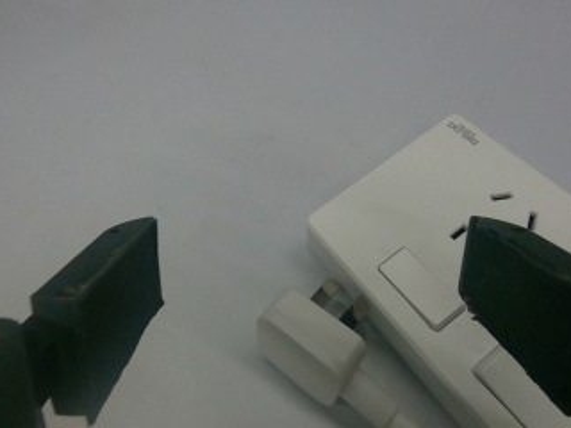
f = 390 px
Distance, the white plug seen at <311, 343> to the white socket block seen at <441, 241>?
6.3 centimetres

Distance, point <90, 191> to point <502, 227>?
19.9 centimetres

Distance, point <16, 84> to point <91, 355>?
27.7 centimetres

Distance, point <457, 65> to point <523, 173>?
9.4 centimetres

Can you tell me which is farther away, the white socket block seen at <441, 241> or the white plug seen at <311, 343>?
the white socket block

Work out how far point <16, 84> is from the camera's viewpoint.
26.4 centimetres

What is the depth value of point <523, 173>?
15.6 centimetres

